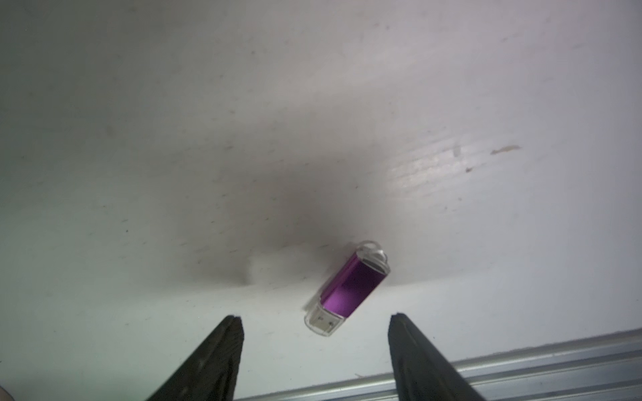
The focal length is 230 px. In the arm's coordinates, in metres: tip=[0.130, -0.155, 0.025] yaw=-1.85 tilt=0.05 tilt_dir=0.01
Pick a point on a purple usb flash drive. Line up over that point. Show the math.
Purple usb flash drive: pixel (347, 288)
Spot straight below the gripper: (318, 294)
Error right in the picture ≈ 0.013 m
Error up in the picture ≈ 0.007 m
Picture right, in the arm's axes = (cos(yaw), sin(yaw)) = (cos(-1.85), sin(-1.85)) = (-0.276, -0.961)
Picture up, in the arm's axes = (-sin(yaw), cos(yaw)) = (0.961, -0.276)
Move = error right · picture right + error up · picture up = 0.013 · (-0.276, -0.961) + 0.007 · (0.961, -0.276) = (0.003, -0.014) m
Goal = tip + move = (0.130, -0.155) + (0.003, -0.014) = (0.133, -0.169) m
Length of the move = √(0.003² + (-0.014)²) = 0.014 m
Lined up before moving (within 0.02 m)? 0.014 < 0.02, so yes
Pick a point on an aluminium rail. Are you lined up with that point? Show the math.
Aluminium rail: pixel (521, 357)
Spot straight below the gripper: (318, 294)
Error right in the picture ≈ 0.118 m
Error up in the picture ≈ -0.048 m
Picture right, in the arm's axes = (cos(yaw), sin(yaw)) = (cos(-1.85), sin(-1.85)) = (-0.276, -0.961)
Picture up, in the arm's axes = (-sin(yaw), cos(yaw)) = (0.961, -0.276)
Move = error right · picture right + error up · picture up = 0.118 · (-0.276, -0.961) + (-0.048) · (0.961, -0.276) = (-0.079, -0.100) m
Goal = tip + move = (0.130, -0.155) + (-0.079, -0.100) = (0.051, -0.255) m
Length of the move = √((-0.079)² + (-0.100)²) = 0.127 m
Lined up (within 0.02 m)? 0.127 ≥ 0.02, so no
